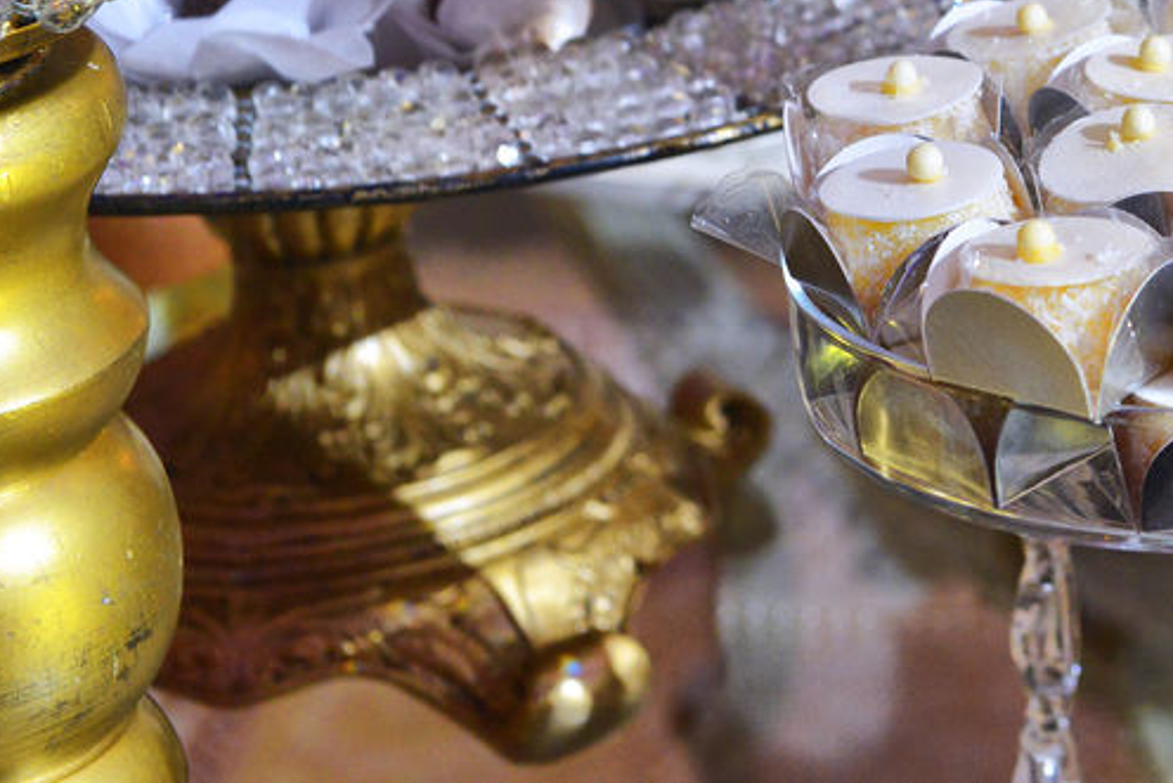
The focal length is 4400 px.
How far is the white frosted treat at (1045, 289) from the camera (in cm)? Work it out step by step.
Endpoints: (933, 260), (1108, 347)
Physical size ~ 3.5 cm
Apparent size = sqrt((1108 - 933)**2 + (347 - 260)**2) = 195 px
Distance = focal length * physical size / apparent size = 4400 * 3.5 / 195 = 79.0 cm
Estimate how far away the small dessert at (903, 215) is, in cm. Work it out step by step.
Endpoints: (835, 254), (991, 148)
Physical size ~ 3.4 cm
Apparent size = sqrt((991 - 835)**2 + (254 - 148)**2) = 189 px
Distance = focal length * physical size / apparent size = 4400 * 3.4 / 189 = 79.2 cm
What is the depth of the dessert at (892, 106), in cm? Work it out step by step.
Endpoints: (793, 122), (993, 89)
Physical size ~ 3.9 cm
Apparent size = sqrt((993 - 793)**2 + (122 - 89)**2) = 203 px
Distance = focal length * physical size / apparent size = 4400 * 3.9 / 203 = 84.5 cm
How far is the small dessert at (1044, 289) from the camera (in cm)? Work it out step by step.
Endpoints: (936, 256), (1108, 350)
Physical size ~ 3.5 cm
Apparent size = sqrt((1108 - 936)**2 + (350 - 256)**2) = 196 px
Distance = focal length * physical size / apparent size = 4400 * 3.5 / 196 = 78.6 cm
